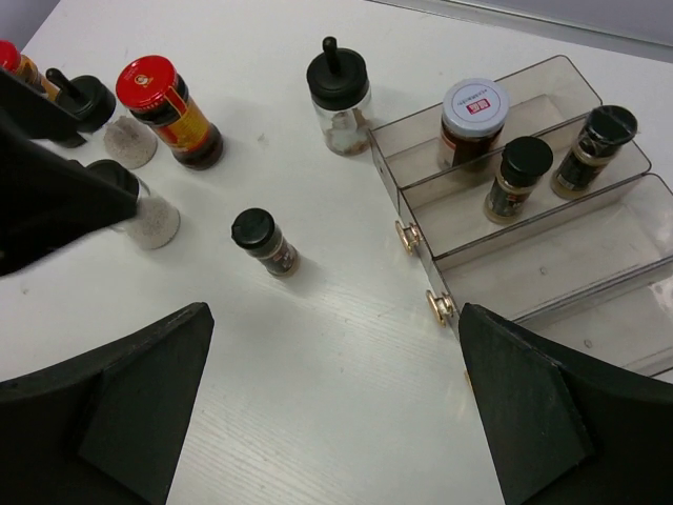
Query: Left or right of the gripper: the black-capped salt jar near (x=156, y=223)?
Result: Left
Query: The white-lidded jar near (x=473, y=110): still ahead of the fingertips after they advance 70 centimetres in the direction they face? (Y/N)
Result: N
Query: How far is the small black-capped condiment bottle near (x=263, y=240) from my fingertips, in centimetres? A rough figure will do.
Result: Around 23 centimetres
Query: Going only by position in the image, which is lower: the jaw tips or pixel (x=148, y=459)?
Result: Pixel (x=148, y=459)
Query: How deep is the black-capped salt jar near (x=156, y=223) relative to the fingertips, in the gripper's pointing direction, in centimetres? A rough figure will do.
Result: Around 25 centimetres
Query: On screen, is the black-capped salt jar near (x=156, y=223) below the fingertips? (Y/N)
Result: N
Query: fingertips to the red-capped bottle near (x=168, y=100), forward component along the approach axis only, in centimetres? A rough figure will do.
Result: Around 31 centimetres
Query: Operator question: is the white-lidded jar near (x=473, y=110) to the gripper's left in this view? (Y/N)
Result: N
